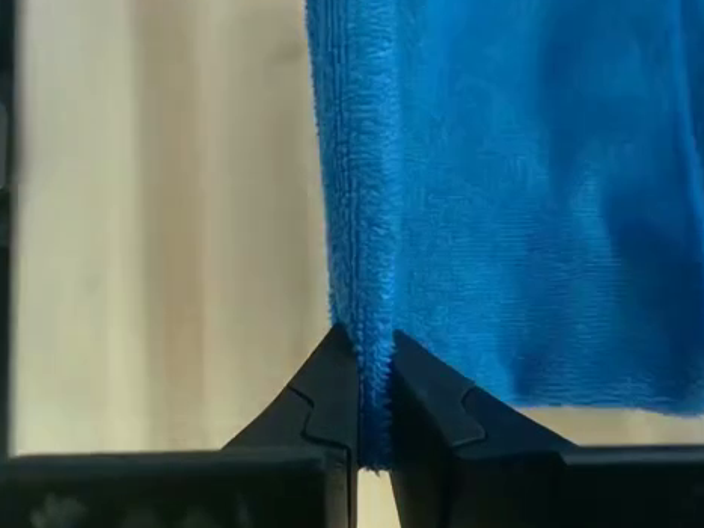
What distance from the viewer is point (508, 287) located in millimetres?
141

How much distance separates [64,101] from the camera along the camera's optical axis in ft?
0.669

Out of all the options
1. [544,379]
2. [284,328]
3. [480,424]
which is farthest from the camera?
[284,328]

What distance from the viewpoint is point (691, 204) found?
13.2 cm

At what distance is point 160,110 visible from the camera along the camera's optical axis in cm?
18.9

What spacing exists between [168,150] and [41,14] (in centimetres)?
10.0

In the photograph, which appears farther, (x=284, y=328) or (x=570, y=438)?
(x=284, y=328)

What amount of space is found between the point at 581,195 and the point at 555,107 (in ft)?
0.090

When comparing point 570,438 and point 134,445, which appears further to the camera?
point 134,445

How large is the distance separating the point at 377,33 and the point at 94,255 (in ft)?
0.489

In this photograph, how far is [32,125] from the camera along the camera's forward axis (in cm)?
20.8

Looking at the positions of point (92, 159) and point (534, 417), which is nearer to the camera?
point (534, 417)

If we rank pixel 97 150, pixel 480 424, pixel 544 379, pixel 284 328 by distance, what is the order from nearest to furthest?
pixel 480 424 < pixel 544 379 < pixel 284 328 < pixel 97 150

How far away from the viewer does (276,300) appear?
0.169 meters

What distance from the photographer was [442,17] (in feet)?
0.491

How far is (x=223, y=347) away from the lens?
0.568 ft

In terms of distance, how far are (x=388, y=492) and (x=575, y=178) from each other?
0.359 ft

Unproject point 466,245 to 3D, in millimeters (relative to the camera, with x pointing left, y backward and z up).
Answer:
(-33, -143, 5)

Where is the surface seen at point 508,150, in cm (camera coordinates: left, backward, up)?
(-4.6, -14.6, 3.3)

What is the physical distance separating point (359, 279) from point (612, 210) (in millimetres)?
86

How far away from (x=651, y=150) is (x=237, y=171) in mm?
131

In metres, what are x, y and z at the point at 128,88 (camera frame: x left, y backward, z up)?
(0.091, -0.195, 0.072)

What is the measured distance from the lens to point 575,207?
140mm
